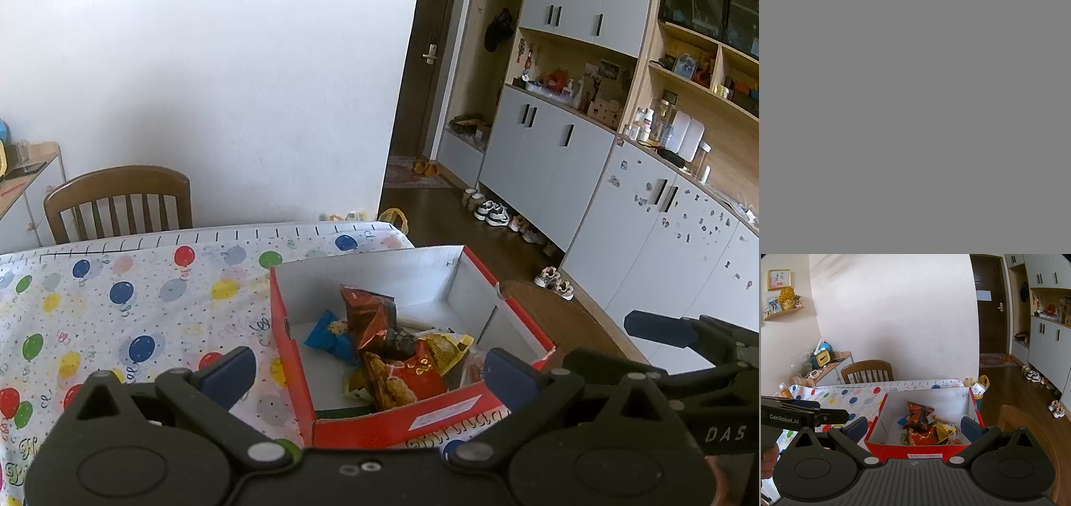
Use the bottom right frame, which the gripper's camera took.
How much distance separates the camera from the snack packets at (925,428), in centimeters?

Approx. 38.1 cm.

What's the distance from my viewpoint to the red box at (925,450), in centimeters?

Approx. 27.5 cm.

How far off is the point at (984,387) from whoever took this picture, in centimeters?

Approx. 120.1 cm.

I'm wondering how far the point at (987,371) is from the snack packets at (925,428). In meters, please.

Approx. 2.130 m.

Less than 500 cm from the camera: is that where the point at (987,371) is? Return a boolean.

True

